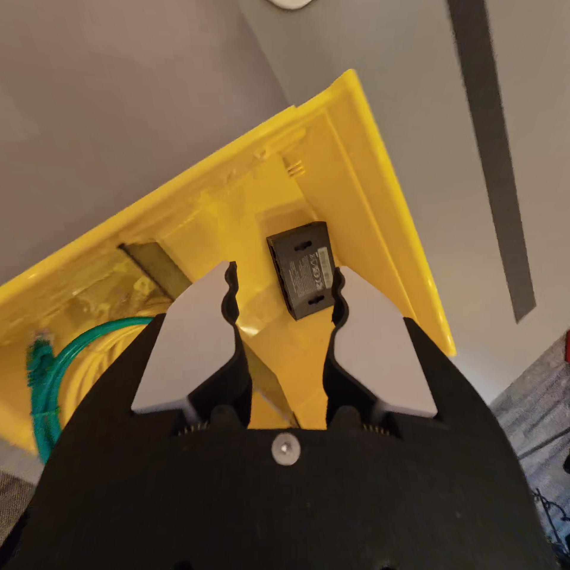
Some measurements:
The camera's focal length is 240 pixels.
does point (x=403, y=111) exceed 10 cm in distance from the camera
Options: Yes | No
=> Yes
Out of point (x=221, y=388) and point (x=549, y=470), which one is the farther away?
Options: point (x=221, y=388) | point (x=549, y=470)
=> point (x=549, y=470)
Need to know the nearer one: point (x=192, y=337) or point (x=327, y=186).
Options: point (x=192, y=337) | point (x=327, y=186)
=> point (x=192, y=337)
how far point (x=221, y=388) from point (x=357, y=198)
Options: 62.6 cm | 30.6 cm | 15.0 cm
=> 15.0 cm
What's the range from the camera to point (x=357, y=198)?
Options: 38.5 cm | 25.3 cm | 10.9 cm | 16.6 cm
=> 16.6 cm
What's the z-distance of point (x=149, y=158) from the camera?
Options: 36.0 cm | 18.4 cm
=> 18.4 cm
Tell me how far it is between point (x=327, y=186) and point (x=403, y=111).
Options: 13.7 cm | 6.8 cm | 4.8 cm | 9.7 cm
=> 13.7 cm
